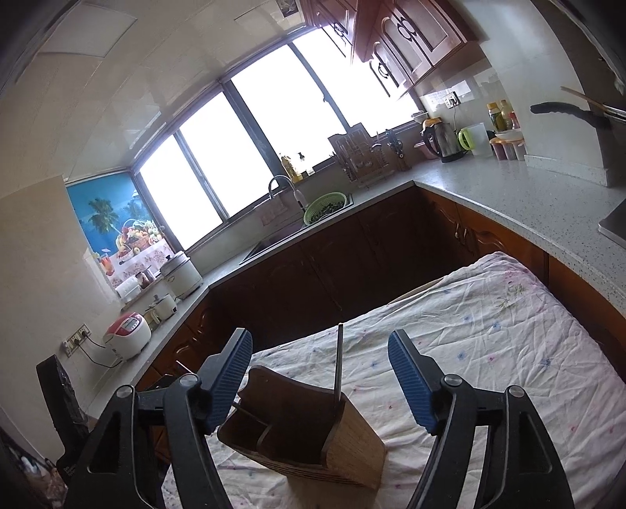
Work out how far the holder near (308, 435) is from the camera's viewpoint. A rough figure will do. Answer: 20 centimetres from the camera.
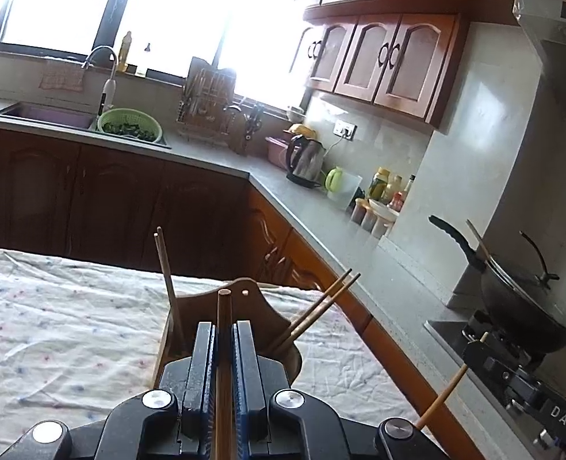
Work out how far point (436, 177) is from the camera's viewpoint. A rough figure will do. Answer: 107 centimetres from the camera.
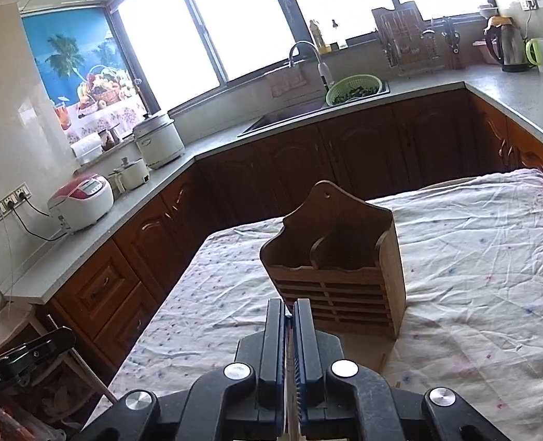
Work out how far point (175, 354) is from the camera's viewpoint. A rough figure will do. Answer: 47 centimetres from the camera.
